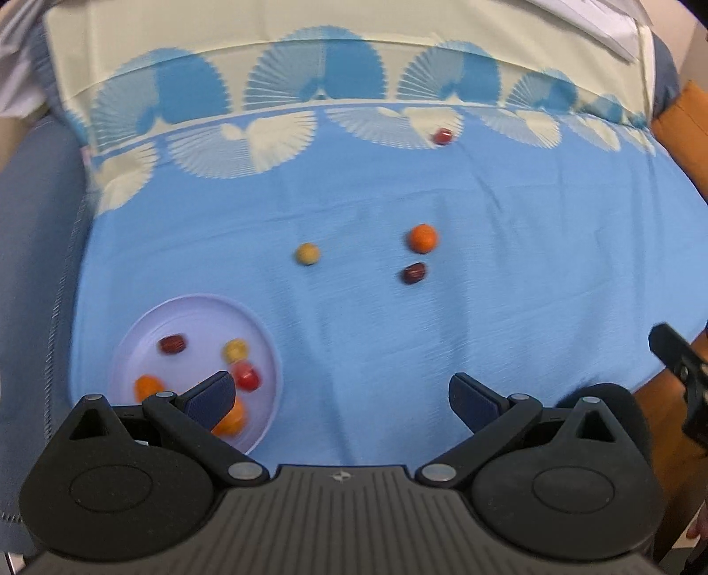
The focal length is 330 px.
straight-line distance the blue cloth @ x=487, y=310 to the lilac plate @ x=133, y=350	0.42 m
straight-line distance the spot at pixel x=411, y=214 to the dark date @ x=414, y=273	0.11 m
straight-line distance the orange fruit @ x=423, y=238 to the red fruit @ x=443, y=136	0.26 m
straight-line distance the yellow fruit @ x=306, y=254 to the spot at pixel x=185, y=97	0.39 m
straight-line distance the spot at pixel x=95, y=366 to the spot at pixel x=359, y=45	0.67 m
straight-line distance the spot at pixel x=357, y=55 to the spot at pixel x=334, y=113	0.13 m
